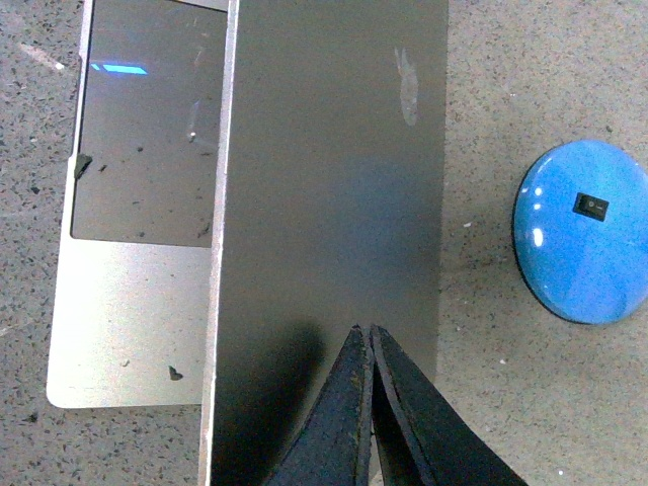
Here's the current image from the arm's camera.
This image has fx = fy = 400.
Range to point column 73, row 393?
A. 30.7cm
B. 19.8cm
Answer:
B
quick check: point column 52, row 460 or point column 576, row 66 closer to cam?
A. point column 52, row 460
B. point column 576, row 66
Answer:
A
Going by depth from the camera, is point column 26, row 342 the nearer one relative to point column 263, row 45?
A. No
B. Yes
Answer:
A
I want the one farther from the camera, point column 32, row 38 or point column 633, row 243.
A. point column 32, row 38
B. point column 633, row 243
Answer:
B
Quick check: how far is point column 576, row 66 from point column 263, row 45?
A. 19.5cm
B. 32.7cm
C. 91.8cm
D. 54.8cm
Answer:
B
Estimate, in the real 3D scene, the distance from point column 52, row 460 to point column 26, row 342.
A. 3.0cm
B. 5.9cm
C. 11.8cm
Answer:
B
